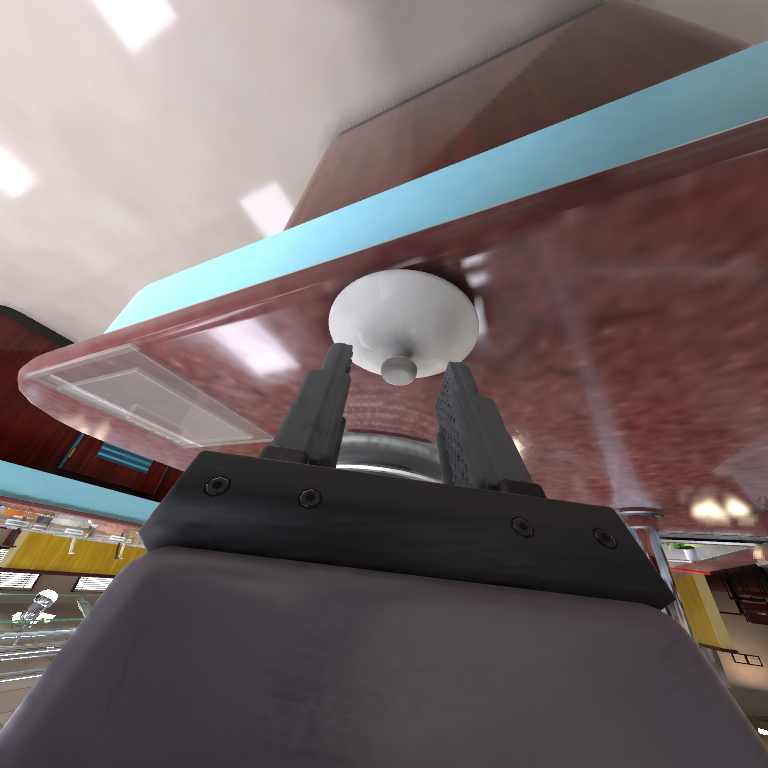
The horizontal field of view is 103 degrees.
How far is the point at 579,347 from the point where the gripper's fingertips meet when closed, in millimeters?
118

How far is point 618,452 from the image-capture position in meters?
0.30

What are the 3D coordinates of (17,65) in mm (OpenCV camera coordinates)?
(-912, -793, 753)

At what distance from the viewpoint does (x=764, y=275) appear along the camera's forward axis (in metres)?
0.14

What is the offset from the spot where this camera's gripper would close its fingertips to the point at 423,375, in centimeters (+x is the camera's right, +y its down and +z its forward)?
(2.0, -0.2, 4.7)

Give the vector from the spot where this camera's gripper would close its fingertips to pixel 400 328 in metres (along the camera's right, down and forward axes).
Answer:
(0.002, -0.025, 0.002)

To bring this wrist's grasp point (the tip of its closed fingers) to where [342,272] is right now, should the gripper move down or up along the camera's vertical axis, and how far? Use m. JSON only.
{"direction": "up", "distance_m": 0.056}

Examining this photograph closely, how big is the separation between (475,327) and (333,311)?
7.7 cm

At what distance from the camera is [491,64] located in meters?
0.61

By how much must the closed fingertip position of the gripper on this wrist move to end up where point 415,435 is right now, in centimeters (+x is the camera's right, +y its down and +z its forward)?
(2.6, 5.7, 15.8)

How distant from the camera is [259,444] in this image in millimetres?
380

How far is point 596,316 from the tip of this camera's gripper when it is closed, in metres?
0.11

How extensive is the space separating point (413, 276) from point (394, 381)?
0.176ft

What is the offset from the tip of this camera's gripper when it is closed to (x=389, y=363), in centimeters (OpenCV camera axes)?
(-0.3, -0.7, 0.1)

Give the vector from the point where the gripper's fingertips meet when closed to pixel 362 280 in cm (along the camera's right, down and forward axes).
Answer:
(-1.6, -4.7, -0.7)

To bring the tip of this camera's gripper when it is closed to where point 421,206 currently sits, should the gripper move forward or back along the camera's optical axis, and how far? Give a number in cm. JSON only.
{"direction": "forward", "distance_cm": 7.4}

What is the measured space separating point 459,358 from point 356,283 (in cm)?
7.7

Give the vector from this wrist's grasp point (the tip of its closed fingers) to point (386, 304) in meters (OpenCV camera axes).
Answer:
(-0.005, -0.036, -0.005)

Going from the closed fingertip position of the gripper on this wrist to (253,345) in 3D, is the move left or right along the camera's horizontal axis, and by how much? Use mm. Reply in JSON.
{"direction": "left", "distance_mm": 98}

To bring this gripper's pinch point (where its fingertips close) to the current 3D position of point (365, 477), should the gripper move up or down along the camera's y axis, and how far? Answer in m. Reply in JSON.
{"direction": "down", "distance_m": 0.024}
